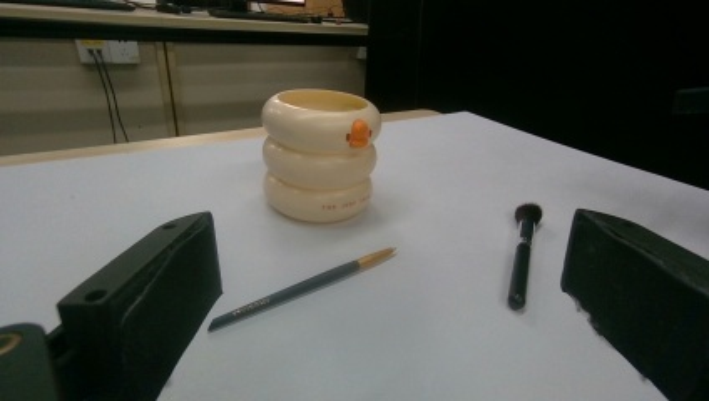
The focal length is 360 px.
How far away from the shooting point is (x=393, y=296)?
25.0 centimetres

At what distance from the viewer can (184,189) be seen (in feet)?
1.156

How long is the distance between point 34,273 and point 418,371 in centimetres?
25.4

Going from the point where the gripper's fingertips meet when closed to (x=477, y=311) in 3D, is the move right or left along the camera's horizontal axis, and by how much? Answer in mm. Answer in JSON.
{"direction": "right", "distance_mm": 73}

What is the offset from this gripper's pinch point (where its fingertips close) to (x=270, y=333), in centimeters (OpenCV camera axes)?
(-6.0, 7.1, 10.0)

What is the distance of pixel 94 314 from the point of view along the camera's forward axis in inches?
2.15

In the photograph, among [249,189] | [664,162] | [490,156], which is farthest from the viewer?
[664,162]

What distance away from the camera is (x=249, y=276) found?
10.02 inches

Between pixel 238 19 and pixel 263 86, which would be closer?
pixel 238 19

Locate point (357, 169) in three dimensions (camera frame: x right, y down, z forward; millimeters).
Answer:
(2, -26, 304)

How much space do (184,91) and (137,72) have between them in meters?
0.171

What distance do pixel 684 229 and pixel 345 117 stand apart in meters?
0.375

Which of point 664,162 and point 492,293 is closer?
point 492,293

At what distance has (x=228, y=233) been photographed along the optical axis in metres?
0.297

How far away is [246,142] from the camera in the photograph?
47.5cm

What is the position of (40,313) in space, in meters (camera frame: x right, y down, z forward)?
(-0.183, 0.066, 0.210)

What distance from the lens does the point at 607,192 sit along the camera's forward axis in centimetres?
44.1

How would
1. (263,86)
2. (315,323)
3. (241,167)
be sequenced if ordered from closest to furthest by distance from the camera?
(315,323)
(241,167)
(263,86)

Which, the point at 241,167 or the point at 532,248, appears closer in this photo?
the point at 532,248

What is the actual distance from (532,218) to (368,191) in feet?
0.517

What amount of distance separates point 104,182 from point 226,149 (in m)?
0.138

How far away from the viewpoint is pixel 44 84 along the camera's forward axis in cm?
113.7

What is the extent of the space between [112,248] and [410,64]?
1.482m

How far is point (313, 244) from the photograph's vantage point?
0.294 m

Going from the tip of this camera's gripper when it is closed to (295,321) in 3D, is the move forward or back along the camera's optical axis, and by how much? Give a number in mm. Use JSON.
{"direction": "forward", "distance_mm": 109}

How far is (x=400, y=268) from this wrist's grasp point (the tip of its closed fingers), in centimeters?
17.2

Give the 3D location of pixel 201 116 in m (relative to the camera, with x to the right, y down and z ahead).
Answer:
(-0.638, -0.352, 1.503)
